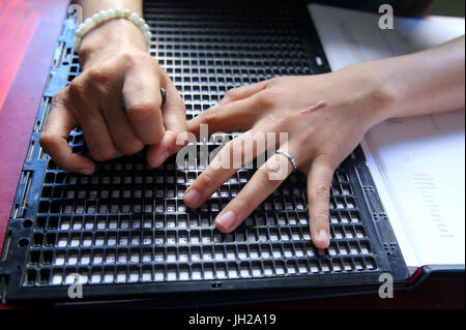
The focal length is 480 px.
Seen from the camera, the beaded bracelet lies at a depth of 40.6 cm.
